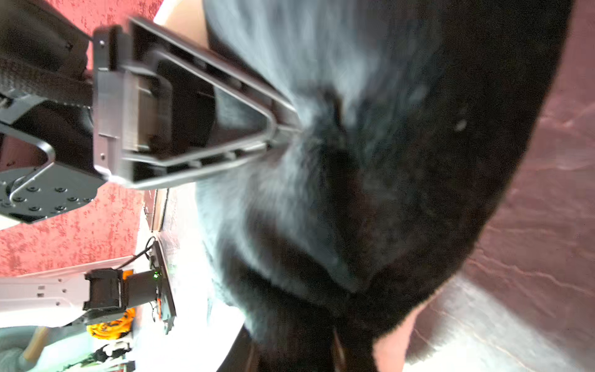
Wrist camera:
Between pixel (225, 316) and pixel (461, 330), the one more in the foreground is pixel (461, 330).
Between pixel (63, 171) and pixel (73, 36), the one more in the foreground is pixel (73, 36).
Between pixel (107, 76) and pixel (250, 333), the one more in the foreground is pixel (250, 333).
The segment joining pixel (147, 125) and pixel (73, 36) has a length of 0.094m.
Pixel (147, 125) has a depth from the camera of 0.094m.
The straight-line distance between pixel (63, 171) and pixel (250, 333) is 0.176m.
